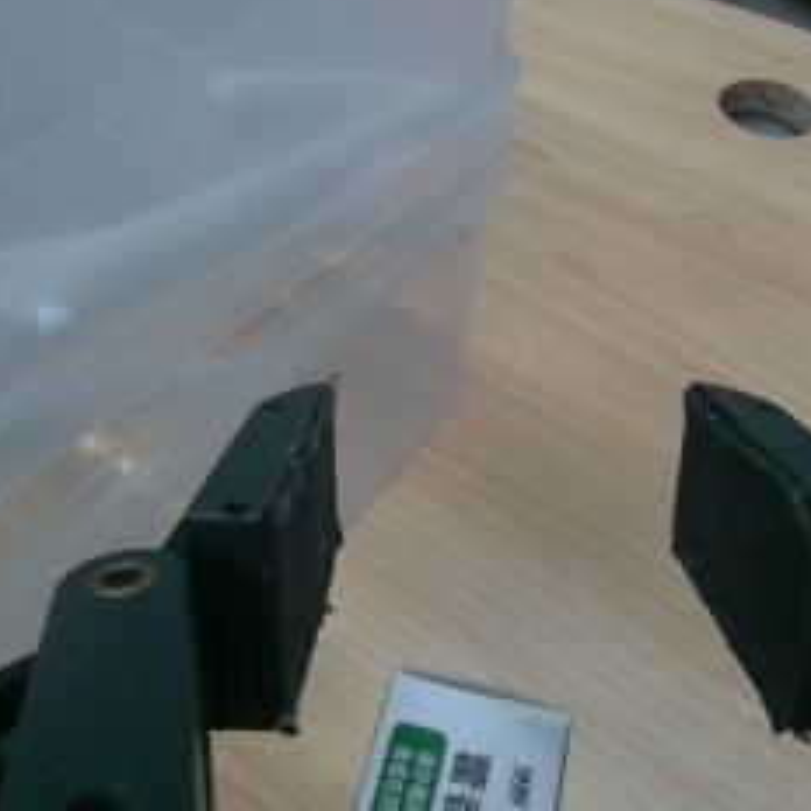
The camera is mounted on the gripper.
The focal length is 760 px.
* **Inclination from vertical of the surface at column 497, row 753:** 87°
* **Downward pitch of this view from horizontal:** 54°
